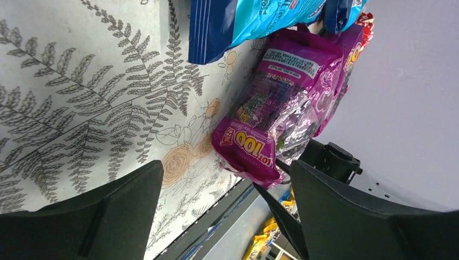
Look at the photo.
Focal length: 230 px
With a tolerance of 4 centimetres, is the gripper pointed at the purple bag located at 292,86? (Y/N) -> N
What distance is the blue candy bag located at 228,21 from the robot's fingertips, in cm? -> About 8.1 centimetres.
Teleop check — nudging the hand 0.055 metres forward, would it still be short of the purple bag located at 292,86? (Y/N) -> Y
